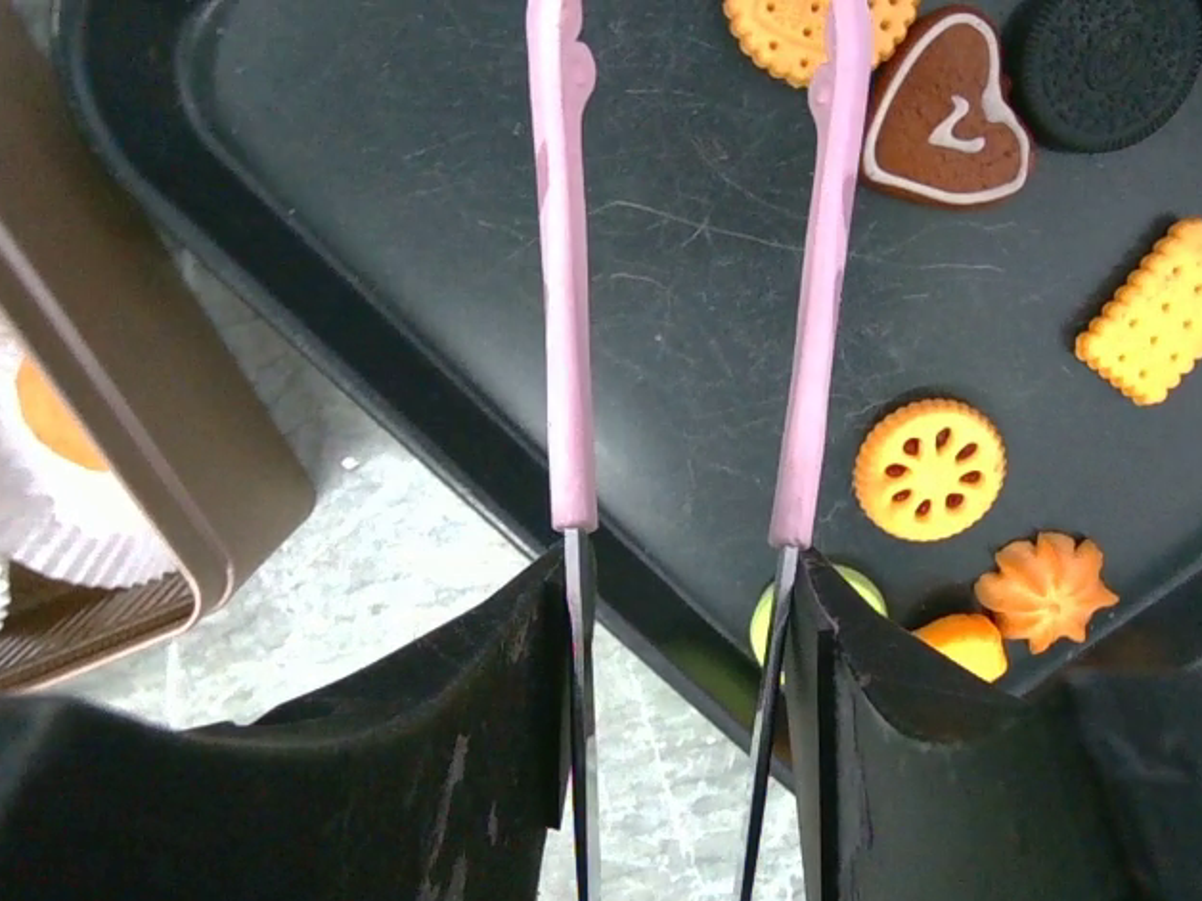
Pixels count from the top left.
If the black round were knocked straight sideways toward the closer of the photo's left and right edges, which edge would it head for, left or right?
Right
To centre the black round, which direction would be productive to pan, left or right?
Right
